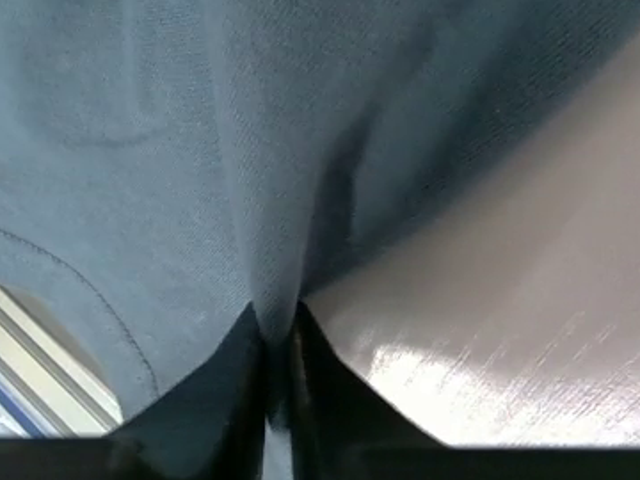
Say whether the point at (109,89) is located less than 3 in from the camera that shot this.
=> no
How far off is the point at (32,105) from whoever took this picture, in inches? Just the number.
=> 5.8
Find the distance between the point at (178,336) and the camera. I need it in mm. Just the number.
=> 159
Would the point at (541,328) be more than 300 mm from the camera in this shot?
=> no
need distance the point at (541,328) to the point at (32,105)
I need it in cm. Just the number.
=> 11.1
